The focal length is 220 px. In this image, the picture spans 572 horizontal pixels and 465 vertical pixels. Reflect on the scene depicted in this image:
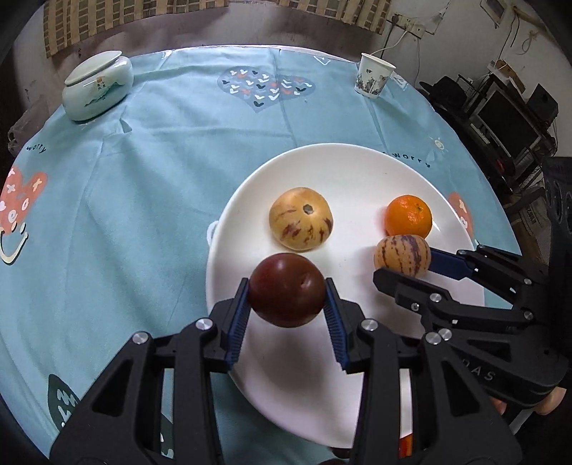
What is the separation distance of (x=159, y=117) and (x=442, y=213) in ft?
1.18

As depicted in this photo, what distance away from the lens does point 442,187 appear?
0.850 ft

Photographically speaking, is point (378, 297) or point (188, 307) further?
point (378, 297)

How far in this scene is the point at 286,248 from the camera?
0.16 metres

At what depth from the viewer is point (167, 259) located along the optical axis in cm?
14.8

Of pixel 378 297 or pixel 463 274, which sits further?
pixel 378 297

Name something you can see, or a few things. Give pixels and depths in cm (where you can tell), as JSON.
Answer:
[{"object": "lidded ceramic jar", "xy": [97, 84]}, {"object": "paper cup", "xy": [374, 79], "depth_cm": 32.5}, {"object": "dark red round fruit", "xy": [286, 292], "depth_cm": 9.6}, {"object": "white plate", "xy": [358, 172], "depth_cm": 20.4}]

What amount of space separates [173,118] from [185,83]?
109mm

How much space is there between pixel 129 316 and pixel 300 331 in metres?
0.12

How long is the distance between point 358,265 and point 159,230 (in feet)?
0.54

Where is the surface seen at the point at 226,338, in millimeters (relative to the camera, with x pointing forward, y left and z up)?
(72, 22, -42)

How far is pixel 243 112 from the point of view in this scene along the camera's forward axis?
254mm

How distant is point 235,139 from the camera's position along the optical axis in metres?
0.22

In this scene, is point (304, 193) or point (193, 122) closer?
point (304, 193)

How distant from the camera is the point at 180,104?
0.24 meters

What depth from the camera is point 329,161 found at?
0.20m

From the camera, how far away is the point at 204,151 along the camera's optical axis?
0.680ft

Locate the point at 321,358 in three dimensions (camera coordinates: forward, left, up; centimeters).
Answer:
(13.0, -2.5, -9.1)
